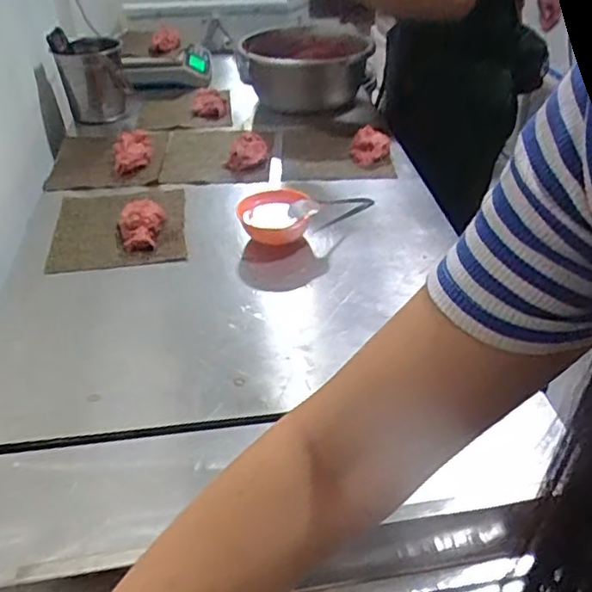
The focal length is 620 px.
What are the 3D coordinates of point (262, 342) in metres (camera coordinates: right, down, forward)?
(-0.037, 0.051, 0.697)

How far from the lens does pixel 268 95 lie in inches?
45.11

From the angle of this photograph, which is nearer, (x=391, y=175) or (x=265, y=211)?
(x=265, y=211)

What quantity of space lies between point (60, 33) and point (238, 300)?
2.279 feet

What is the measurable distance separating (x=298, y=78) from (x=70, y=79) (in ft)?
1.34

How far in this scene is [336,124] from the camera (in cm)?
119.0

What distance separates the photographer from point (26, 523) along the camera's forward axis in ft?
1.79

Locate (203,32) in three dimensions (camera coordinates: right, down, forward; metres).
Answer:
(-0.222, -0.632, 1.495)

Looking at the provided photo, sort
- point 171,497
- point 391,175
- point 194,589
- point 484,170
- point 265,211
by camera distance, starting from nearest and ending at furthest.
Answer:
point 194,589 < point 171,497 < point 265,211 < point 391,175 < point 484,170

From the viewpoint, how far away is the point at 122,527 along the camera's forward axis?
54.6 cm

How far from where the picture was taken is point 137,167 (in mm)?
1004

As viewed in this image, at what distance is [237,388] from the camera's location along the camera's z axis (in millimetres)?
640

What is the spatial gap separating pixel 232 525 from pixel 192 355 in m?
0.39

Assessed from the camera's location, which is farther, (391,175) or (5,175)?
(5,175)

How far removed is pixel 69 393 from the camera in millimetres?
628

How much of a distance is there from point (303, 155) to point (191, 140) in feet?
0.69

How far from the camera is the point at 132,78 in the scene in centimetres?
122.3

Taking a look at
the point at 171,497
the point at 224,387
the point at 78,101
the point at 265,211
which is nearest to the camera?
the point at 171,497

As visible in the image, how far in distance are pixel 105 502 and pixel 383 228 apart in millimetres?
511

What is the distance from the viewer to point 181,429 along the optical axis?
0.60 m

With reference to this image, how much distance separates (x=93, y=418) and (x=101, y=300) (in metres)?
0.19

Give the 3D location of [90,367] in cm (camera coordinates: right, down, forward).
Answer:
(-21.8, 7.6, 66.3)

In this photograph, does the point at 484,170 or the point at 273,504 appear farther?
the point at 484,170
